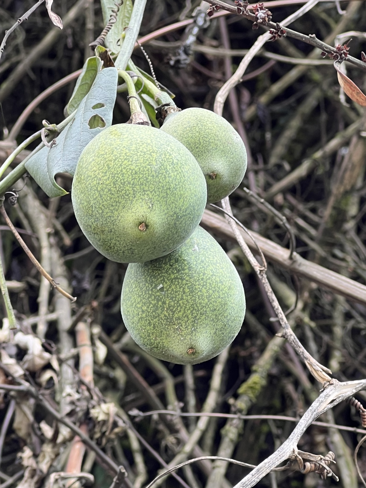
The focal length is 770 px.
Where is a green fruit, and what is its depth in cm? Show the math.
Location: (137, 193)
Edges: (122, 124), (150, 258)
Apparent size = sqrt((150 - 122)**2 + (258 - 124)**2) = 137 px
Actual size ~ 6.0 cm
Distance from the camera = focal length * actual size / apparent size = 770 * 6.0 / 137 = 33.7 cm
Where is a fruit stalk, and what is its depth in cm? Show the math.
Location: (133, 101)
Edges: (123, 69), (141, 125)
Apparent size = sqrt((141 - 123)**2 + (125 - 69)**2) = 59 px
Actual size ~ 2.9 cm
Distance from the camera = focal length * actual size / apparent size = 770 * 2.9 / 59 = 37.8 cm
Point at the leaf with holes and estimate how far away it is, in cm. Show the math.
Location: (76, 134)
Edges: (40, 186), (116, 68)
Apparent size = sqrt((116 - 40)**2 + (186 - 68)**2) = 140 px
Actual size ~ 6.7 cm
Distance from the camera = focal length * actual size / apparent size = 770 * 6.7 / 140 = 36.9 cm
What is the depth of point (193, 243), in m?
0.384
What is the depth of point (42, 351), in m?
0.537
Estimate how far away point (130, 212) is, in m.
0.332
